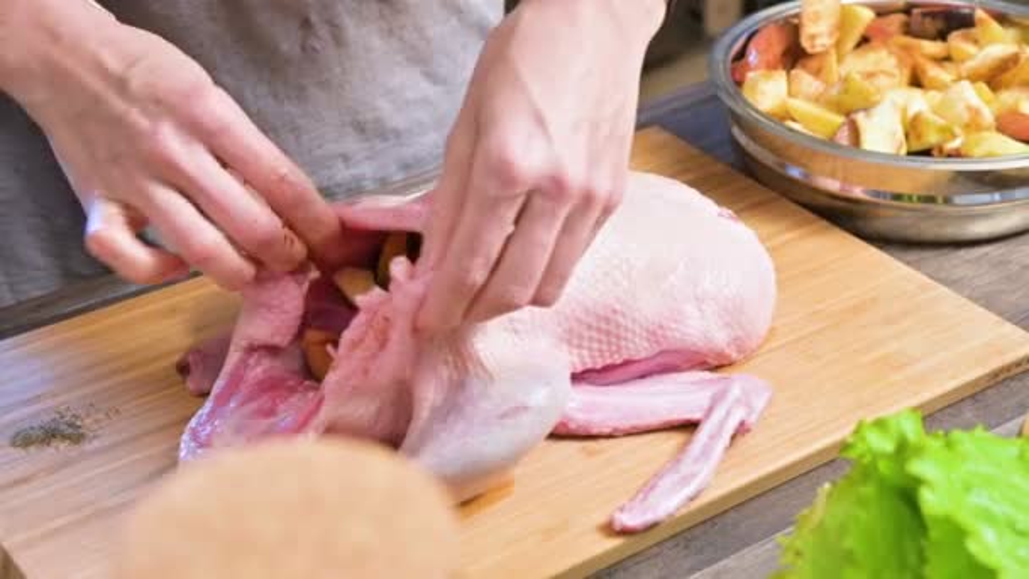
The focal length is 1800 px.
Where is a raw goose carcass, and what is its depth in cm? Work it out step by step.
Position in the image: (517, 361)
Edges: (192, 386), (770, 320)
Apparent size = √((770 − 192)² + (386 − 320)²) = 582 px
True size ≈ 36.0 cm
Depth = focal length × true size / apparent size = 1800 × 36.0 / 582 = 111.3 cm
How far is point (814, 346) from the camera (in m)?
1.182
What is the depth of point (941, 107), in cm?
131.3
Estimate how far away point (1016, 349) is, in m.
1.163
